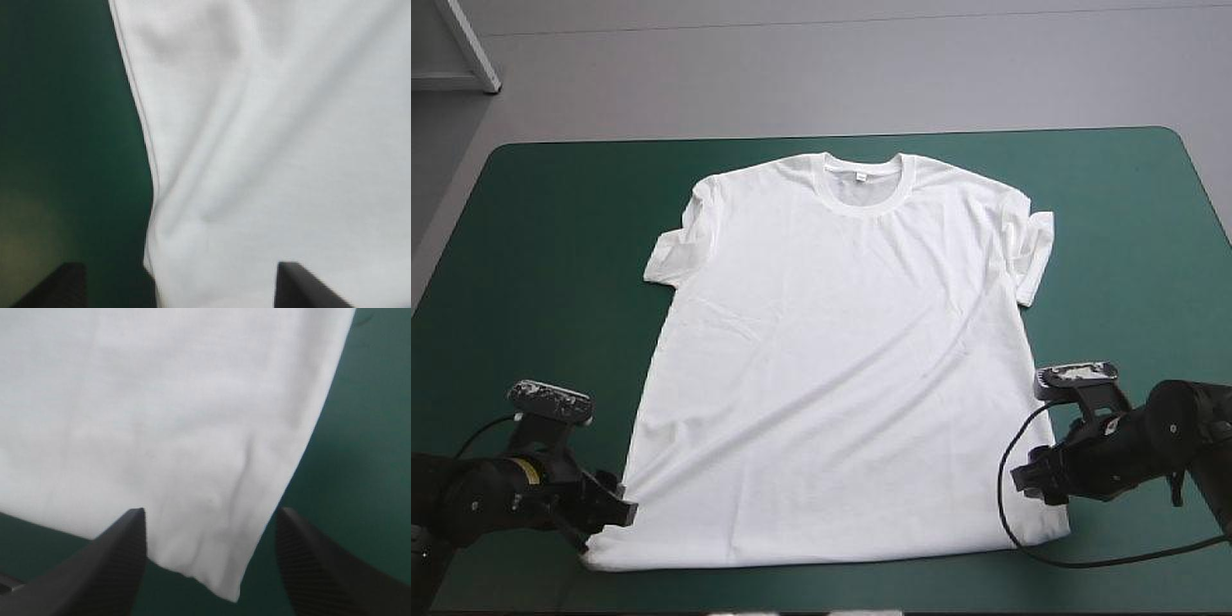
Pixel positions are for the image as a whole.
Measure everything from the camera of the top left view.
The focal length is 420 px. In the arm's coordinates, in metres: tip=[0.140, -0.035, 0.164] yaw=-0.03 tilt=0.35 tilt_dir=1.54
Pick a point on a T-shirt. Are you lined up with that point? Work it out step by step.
T-shirt: pixel (284, 168)
Going straight down, the gripper lands at: (182, 239)
Offset right in the image ≈ 0.054 m
Offset up in the image ≈ 0.036 m
Image right, in the arm's axes = (cos(yaw), sin(yaw)) = (cos(-0.03), sin(-0.03)) = (1.000, -0.030)
Image up, in the arm's axes = (-sin(yaw), cos(yaw)) = (0.030, 1.000)
Move = offset right × image right + offset up × image up = 0.054 × (1.000, -0.030) + 0.036 × (0.030, 1.000) = (0.055, 0.034) m
Goal = tip + move = (0.140, -0.035) + (0.055, 0.034) = (0.195, -0.001) m
Length of the move = √(0.055² + 0.034²) = 0.065 m
Lined up (within 0.02 m)? 0.065 ≥ 0.02, so no
